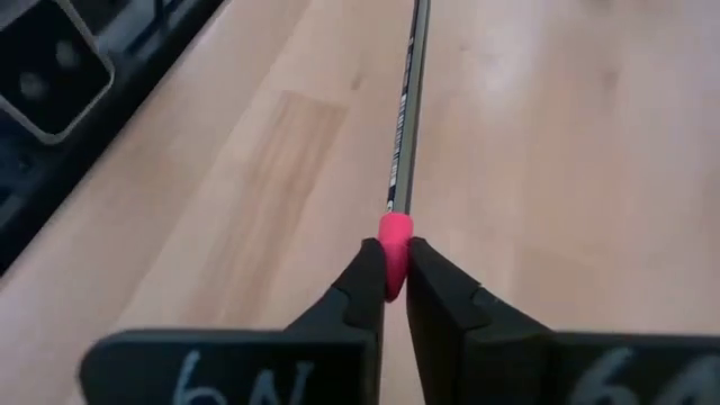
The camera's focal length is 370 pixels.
Out of pixel (x=41, y=300) and pixel (x=438, y=335), closest to the camera is pixel (x=438, y=335).
Pixel (x=291, y=385) lies at roughly 1.4 inches from the camera.
The distance between the lens and pixel (x=612, y=252) is 6.4 inches.
Pixel (x=622, y=178) lies at a distance from pixel (x=438, y=335) of about 6.6 inches.
The 3D distance between pixel (x=612, y=252) and pixel (x=291, y=385) comes to 7.0 inches.
Measured in 3D, the distance from pixel (x=44, y=110) to pixel (x=413, y=315) is 6.2 inches.
In camera coordinates, pixel (x=622, y=178) has a depth of 7.2 inches.
